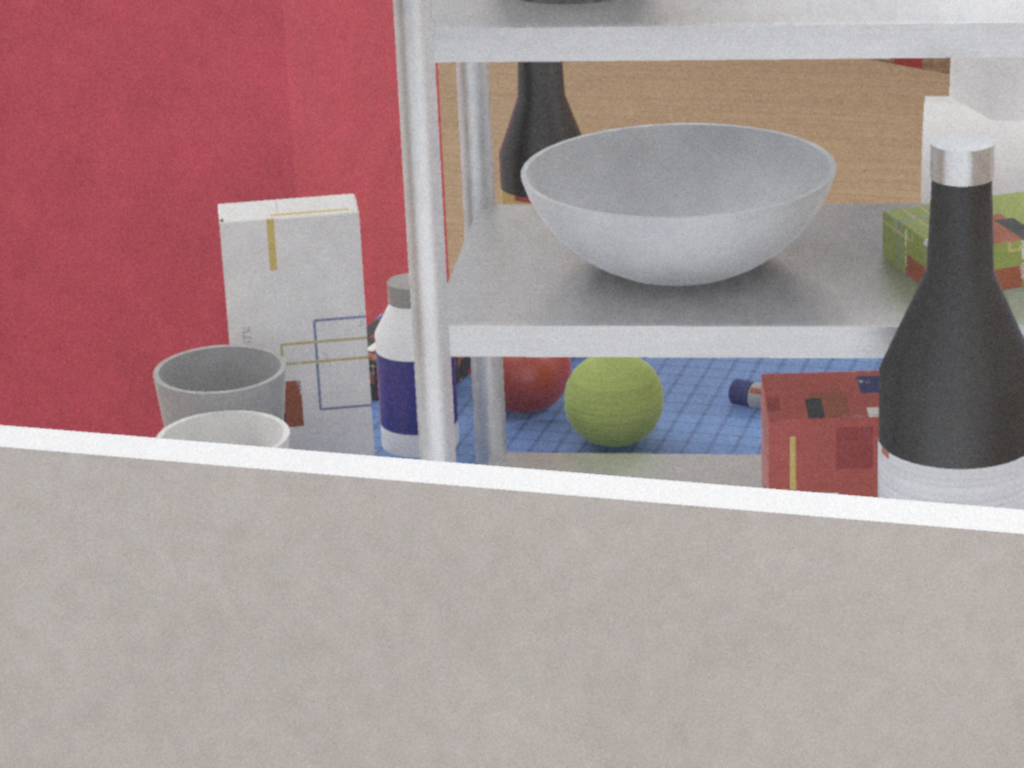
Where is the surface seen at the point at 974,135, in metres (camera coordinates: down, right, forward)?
(-0.117, 0.218, 1.311)

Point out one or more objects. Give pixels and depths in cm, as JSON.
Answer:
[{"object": "box", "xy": [304, 311], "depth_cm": 166.0}]

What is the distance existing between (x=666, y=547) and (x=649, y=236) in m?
0.417

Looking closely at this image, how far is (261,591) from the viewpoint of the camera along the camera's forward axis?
1111 mm

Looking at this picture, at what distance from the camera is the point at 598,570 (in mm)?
1063

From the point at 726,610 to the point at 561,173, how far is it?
549mm

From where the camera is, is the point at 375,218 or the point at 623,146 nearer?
the point at 623,146

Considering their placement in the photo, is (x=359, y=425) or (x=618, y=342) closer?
(x=618, y=342)

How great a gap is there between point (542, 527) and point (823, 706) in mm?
127

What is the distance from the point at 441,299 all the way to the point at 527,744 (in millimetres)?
393

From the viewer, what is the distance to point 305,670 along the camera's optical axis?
3.672ft

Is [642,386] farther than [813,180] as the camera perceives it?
Yes

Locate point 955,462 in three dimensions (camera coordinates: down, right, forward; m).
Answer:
(0.037, 0.211, 1.322)

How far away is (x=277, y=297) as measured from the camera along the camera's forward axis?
5.430 feet

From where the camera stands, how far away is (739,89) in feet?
17.107

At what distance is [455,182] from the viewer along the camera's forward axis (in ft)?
15.597

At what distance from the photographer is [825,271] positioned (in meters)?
1.509

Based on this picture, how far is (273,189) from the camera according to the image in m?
2.668
